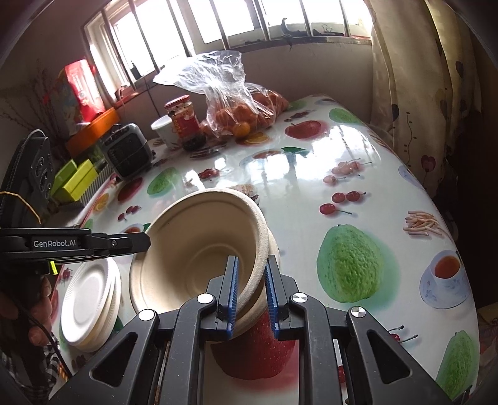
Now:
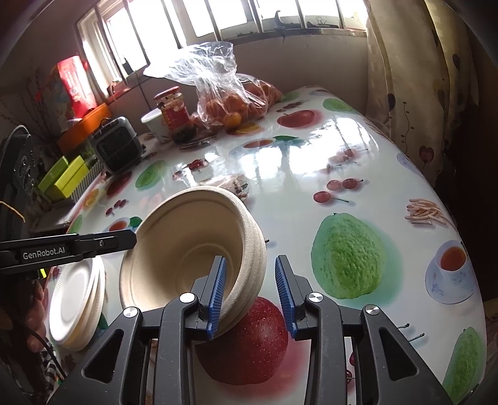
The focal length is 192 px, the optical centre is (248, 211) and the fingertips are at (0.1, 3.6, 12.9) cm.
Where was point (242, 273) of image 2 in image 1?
[255, 274]
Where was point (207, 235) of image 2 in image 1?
[218, 236]
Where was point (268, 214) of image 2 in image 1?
[277, 224]
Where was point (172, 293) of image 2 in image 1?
[182, 293]
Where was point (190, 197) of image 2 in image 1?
[202, 199]
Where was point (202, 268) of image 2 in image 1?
[211, 268]
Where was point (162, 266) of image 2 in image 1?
[172, 267]
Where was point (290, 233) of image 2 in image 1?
[297, 242]
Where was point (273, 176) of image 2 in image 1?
[281, 188]
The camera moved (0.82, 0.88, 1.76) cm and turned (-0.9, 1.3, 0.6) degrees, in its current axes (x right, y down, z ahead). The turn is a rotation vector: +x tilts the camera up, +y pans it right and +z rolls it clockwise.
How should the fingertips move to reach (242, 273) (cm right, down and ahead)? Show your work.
Match in image 1: (255, 274)
Lens distortion: too large to triangulate
Depth by eye ≈ 10.3 cm
Right of the camera = (x - centre x) × depth / focal length = (242 - 248) × 10.3 / 192 = -0.3 cm
Down from the camera = (y - centre y) × depth / focal length = (273 - 211) × 10.3 / 192 = 3.3 cm
From the fingertips = (right, down, depth) - fingertips = (-0.3, 3.3, 10.3) - (0.1, 3.6, 12.9) = (-0.4, -0.3, -2.6) cm
Would closing now pinch that exact spot? yes
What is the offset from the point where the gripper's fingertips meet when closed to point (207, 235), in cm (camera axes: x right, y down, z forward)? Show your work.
Match in image 1: (218, 236)
Lens distortion: small
Without the rotation = (218, 236) rotated by (0.9, -1.3, -0.6) degrees = (214, 233)
Disparity in x = 214 - 207 = 7 px, too small to triangulate
Depth by eye ≈ 17.1 cm
Right of the camera ≈ -3.8 cm
Down from the camera ≈ 2.1 cm
From the fingertips = (right, down, depth) - fingertips = (-3.8, 2.1, 17.1) - (0.1, 3.6, 12.9) = (-3.9, -1.5, 4.2) cm
Would closing now pinch that exact spot? no
